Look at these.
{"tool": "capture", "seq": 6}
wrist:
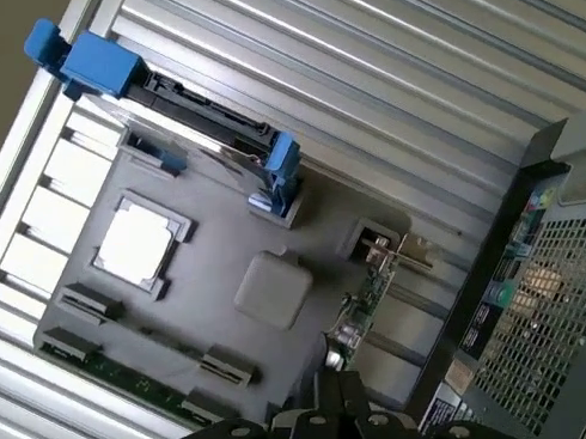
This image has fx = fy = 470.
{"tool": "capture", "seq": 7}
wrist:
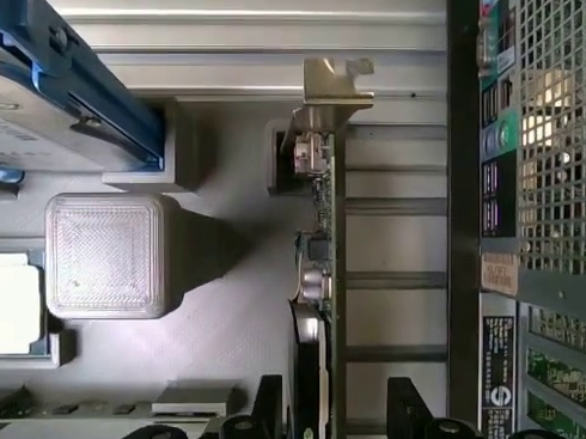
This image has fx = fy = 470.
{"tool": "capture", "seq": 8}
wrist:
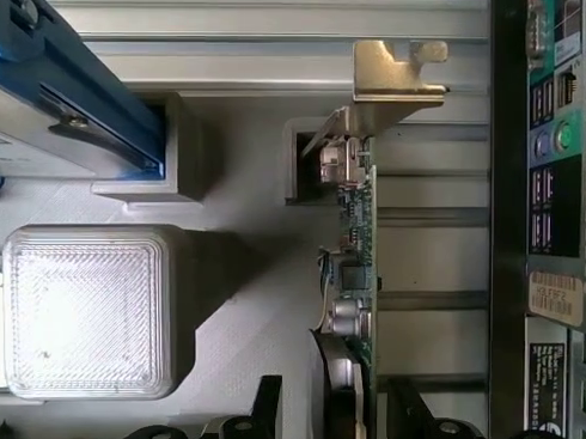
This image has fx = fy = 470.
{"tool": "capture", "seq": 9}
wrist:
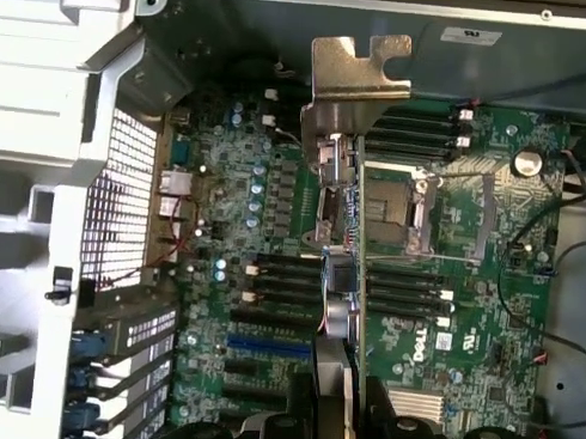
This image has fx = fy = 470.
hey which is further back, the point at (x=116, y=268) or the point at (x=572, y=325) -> point at (x=572, y=325)
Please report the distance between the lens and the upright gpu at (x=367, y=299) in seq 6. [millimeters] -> 287
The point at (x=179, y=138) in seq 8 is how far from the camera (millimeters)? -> 183
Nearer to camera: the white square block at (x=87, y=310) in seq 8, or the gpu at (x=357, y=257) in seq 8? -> white square block
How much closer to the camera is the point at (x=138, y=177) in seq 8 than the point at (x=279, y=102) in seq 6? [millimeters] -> 172
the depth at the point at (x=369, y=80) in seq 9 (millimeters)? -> 122
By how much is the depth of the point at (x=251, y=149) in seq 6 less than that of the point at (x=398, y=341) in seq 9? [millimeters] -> 159
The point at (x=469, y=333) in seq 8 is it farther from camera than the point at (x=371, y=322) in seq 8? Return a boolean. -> True
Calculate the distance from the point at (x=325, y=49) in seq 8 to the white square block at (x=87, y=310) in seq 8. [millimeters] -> 182
